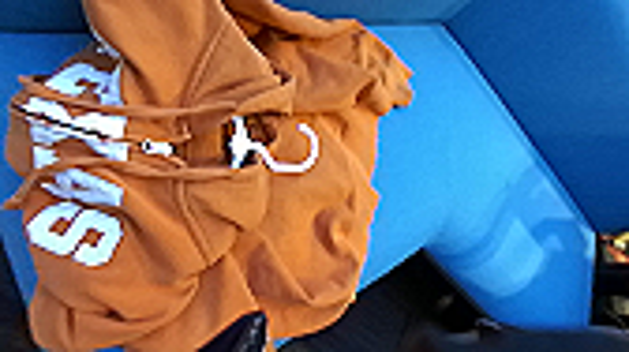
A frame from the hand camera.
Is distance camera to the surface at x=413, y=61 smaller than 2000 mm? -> yes
